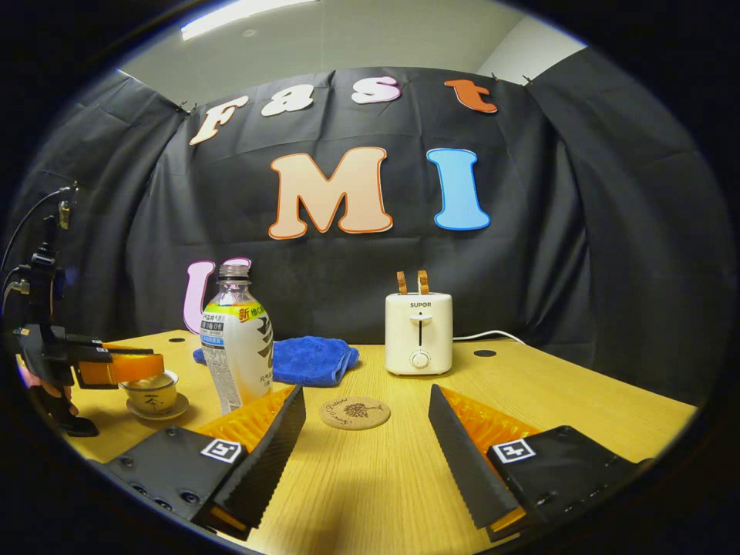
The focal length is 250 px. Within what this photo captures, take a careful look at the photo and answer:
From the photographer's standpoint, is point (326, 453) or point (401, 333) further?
point (401, 333)

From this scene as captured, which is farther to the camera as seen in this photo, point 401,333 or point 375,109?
point 375,109

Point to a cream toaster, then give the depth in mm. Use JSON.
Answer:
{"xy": [418, 331], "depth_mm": 448}

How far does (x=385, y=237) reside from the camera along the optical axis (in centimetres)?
72.3

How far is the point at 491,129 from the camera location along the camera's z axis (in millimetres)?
667

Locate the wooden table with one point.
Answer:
(570, 401)

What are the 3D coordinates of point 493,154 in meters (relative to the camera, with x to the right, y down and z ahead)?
(0.416, -0.476, 0.668)

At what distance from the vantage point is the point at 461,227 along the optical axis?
0.69 m

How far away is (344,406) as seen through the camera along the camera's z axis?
325 mm

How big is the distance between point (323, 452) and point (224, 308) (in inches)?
8.11

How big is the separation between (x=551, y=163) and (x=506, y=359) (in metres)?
0.77

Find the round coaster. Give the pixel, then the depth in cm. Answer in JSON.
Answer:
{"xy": [354, 412], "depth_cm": 30.5}

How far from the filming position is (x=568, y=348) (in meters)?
0.62

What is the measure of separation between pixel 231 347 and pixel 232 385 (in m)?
0.04

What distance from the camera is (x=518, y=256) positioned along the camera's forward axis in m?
0.66

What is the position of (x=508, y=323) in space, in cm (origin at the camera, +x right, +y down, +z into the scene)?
(42.9, 15.9, 67.2)

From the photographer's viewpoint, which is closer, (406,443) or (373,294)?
(406,443)

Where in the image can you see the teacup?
(149, 397)

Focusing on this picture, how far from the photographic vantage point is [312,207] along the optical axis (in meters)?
0.73

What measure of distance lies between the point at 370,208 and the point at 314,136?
388 mm

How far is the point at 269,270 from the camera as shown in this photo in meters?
0.77
